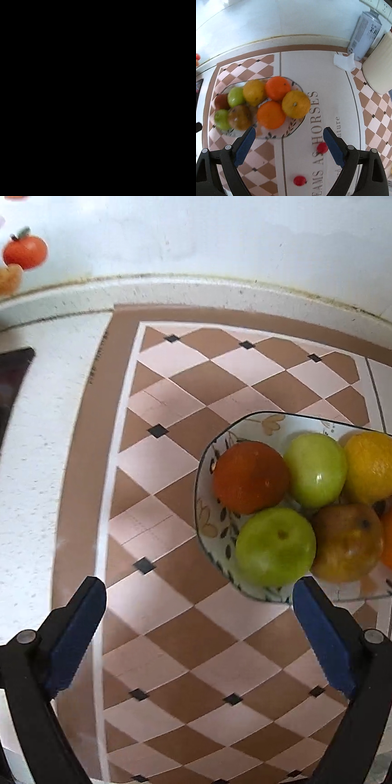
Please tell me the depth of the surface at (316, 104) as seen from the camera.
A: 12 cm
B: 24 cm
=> B
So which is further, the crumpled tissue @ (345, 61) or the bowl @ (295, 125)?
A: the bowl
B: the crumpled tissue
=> B
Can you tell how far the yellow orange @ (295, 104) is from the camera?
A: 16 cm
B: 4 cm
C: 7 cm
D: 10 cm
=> A
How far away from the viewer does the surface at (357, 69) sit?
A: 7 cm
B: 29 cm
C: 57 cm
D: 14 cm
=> B
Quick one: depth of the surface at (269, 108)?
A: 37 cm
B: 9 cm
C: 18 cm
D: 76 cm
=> C
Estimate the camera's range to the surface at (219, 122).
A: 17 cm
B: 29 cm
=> A
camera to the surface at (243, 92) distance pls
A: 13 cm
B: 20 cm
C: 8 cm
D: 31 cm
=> B
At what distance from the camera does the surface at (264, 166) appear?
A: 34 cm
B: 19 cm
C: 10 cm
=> B
